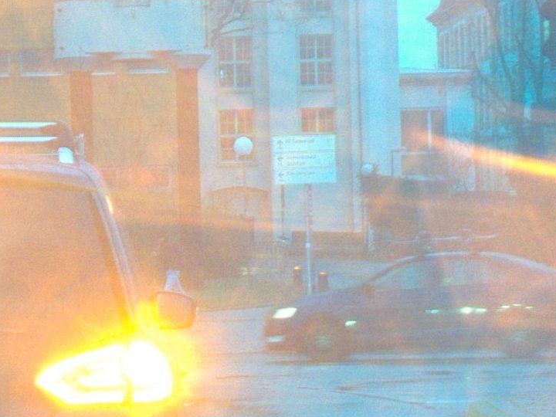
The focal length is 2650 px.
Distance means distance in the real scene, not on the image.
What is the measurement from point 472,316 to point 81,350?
8.13 metres

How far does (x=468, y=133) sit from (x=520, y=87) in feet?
1.31

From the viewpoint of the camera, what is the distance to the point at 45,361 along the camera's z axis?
7.52 meters

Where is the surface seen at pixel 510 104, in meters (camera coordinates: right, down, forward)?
(1.35, -0.60, 15.49)

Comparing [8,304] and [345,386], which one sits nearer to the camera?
[8,304]

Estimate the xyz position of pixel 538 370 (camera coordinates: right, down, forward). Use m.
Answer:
(1.50, 0.93, 15.43)

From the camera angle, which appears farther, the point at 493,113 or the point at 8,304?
the point at 493,113

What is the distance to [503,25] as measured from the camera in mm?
15492

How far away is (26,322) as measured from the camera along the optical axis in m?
7.56

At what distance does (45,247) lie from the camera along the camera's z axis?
7.58 m

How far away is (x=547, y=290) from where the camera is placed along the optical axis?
15.5 meters

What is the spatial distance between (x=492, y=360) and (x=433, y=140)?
1312 millimetres

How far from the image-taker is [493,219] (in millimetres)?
15517

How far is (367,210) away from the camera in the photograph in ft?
51.1

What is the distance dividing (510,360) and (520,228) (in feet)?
2.50

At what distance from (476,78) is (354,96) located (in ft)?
2.35

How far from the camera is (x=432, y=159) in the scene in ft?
50.9

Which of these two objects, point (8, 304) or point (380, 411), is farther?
point (380, 411)

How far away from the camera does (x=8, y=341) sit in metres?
7.55

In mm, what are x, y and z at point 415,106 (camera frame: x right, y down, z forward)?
(798, -592, 15492)

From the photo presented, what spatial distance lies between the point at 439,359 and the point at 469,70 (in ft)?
5.50
